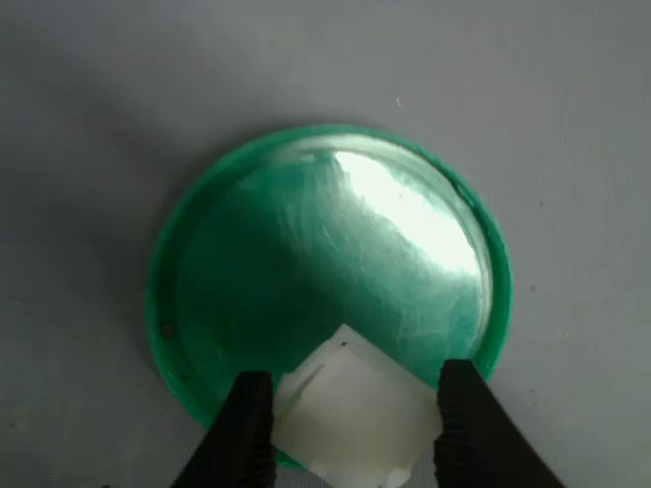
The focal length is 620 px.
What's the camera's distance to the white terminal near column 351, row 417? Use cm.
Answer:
11.6 centimetres
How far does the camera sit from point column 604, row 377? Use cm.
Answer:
17.2 centimetres
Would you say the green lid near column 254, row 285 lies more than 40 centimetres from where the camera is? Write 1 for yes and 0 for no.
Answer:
0
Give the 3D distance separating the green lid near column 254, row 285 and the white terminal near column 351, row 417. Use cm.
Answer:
5.1 centimetres
